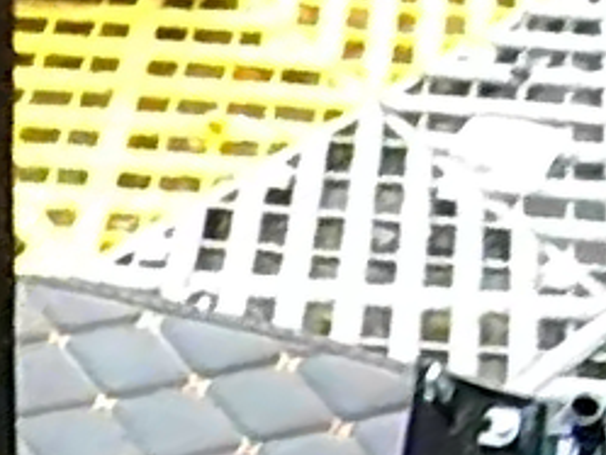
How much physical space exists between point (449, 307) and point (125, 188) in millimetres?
189

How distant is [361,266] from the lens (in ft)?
2.489

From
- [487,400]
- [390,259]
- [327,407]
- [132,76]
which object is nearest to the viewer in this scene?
[487,400]

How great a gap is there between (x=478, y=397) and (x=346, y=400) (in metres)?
0.092

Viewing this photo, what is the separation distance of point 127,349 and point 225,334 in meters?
0.047

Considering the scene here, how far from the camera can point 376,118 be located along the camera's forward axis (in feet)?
2.728

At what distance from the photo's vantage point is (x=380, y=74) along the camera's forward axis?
33.63 inches

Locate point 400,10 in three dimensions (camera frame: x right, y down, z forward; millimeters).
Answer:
(61, -135, 894)

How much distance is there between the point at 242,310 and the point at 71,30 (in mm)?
233

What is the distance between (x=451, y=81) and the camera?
84.9 centimetres

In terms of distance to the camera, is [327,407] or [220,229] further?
[220,229]

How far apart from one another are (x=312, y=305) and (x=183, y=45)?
21.0 centimetres

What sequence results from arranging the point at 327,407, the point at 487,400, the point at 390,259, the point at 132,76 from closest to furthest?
the point at 487,400 < the point at 327,407 < the point at 390,259 < the point at 132,76

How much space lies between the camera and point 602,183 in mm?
789

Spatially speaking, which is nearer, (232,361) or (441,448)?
(441,448)

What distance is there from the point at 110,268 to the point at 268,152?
0.113 meters

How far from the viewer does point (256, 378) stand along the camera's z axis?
2.263 ft

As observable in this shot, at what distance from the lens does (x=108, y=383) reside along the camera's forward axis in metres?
0.689

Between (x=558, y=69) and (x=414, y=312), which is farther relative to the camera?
(x=558, y=69)

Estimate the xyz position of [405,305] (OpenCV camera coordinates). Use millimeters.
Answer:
(52, 40, 735)

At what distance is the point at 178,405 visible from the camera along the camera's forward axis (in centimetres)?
68.1

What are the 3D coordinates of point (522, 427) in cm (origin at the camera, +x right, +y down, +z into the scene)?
(9.2, 8.4, 59.5)

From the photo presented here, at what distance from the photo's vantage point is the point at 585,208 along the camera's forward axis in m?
0.774
